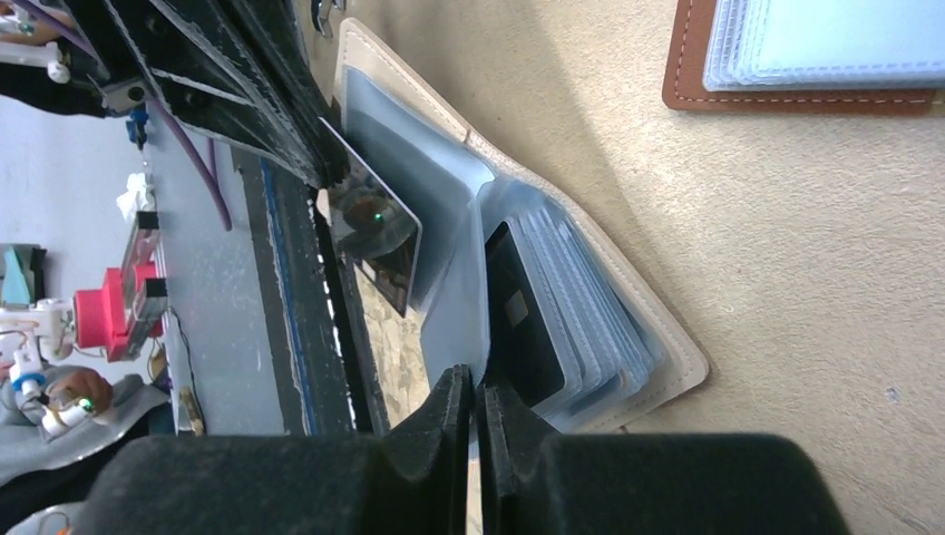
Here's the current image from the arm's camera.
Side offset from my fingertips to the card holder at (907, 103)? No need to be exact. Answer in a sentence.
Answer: The side offset from the fingertips to the card holder at (907, 103) works out to 0.09 m to the right.
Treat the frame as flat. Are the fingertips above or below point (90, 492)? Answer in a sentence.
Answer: The fingertips appear above point (90, 492) in the frame.
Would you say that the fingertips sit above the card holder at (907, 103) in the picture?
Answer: No.
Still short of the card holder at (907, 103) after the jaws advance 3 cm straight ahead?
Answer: no
